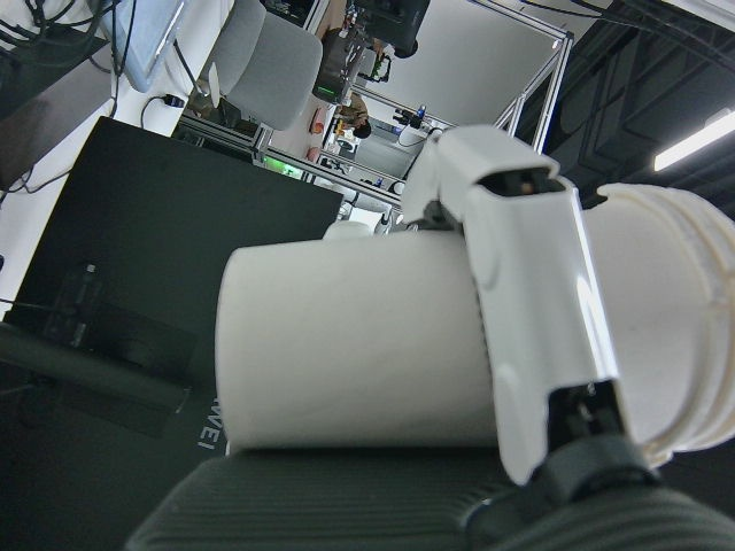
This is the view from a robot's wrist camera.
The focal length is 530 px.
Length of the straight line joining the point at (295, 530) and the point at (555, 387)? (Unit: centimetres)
5.1 cm
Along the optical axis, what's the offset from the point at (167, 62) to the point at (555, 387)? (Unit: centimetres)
-90.7 cm
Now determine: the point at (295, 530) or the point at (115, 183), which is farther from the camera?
the point at (115, 183)
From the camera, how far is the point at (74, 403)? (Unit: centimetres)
58.9 cm
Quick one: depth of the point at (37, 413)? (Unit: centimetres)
59.0 cm
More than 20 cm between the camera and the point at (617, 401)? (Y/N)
N
